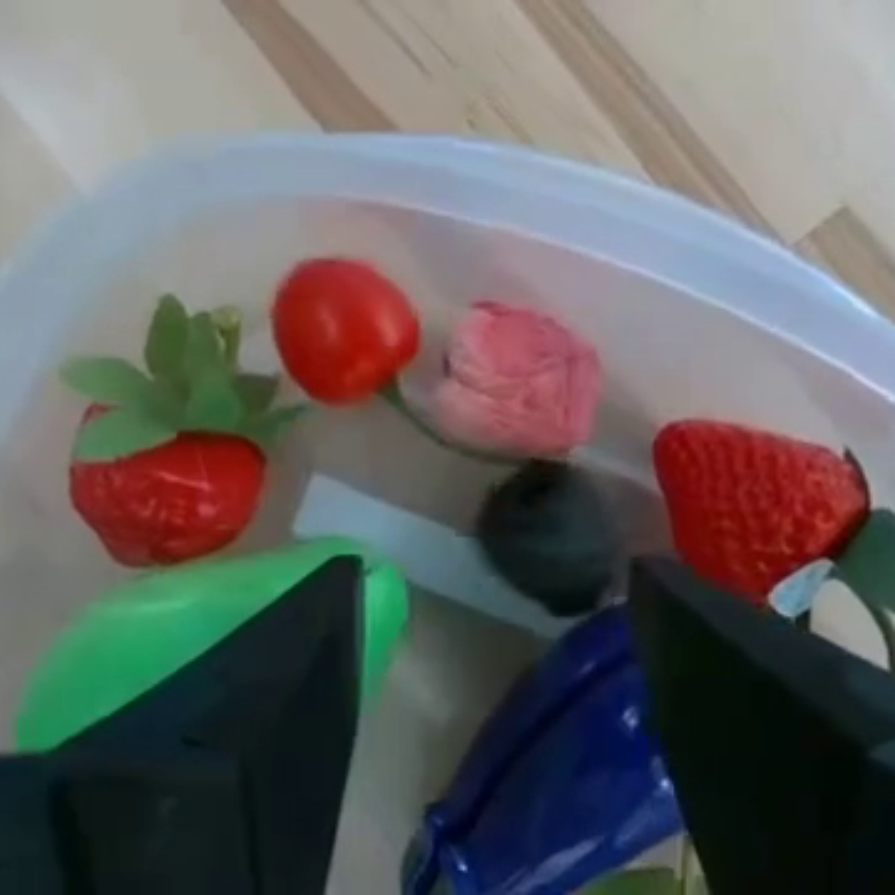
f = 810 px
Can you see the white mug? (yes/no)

no

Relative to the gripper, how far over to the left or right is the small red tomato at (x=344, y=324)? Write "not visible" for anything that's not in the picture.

1.0 inches left

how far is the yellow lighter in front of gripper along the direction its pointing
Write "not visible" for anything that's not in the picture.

not visible

